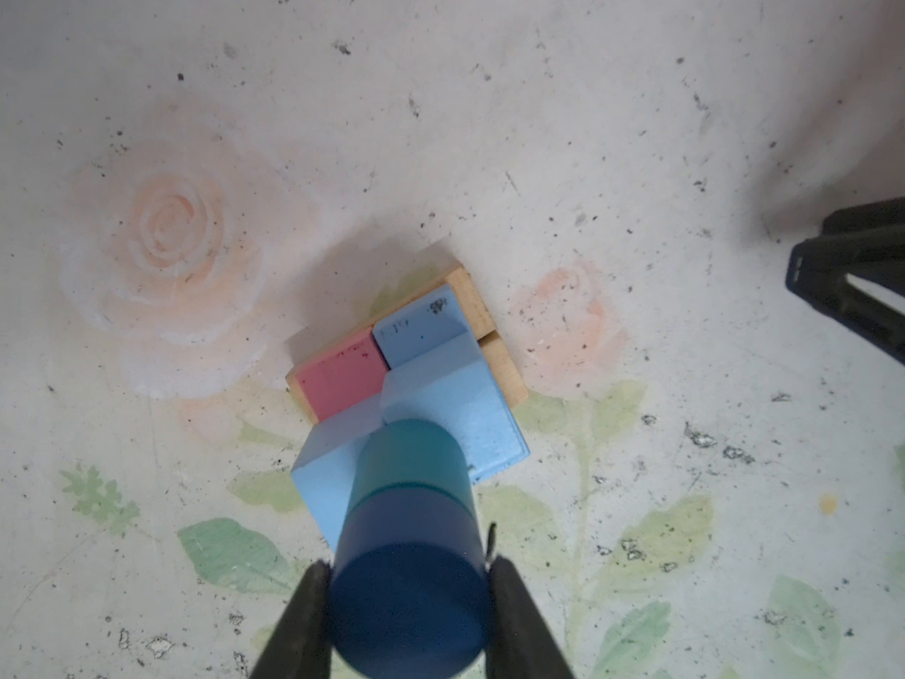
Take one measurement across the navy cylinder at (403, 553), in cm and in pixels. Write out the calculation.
True size: about 2.6 cm
Opposite edges: (336, 553), (483, 553)
Size in pixels = 483 - 336 = 147 px
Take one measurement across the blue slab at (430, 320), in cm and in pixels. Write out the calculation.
True size: about 2.8 cm
Opposite edges: (378, 346), (459, 307)
Size in pixels = sqrt((459 - 378)^2 + (346 - 307)^2) = 90 px
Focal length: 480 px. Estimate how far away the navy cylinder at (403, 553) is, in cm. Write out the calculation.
Depth = focal length * true size / size in pixels = 480 * 2.6 / 147 = 8.5 cm
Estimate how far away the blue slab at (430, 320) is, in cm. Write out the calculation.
Depth = focal length * true size / size in pixels = 480 * 2.8 / 90 = 14.9 cm
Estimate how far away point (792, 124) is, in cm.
16.8
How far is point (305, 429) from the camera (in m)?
0.193
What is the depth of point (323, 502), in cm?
13.2
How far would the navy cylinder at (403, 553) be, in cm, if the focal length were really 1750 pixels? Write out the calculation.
Depth = focal length * true size / size in pixels = 1750 * 2.6 / 147 = 31.0 cm
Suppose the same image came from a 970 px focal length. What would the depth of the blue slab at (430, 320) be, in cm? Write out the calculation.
Depth = focal length * true size / size in pixels = 970 * 2.8 / 90 = 30.2 cm
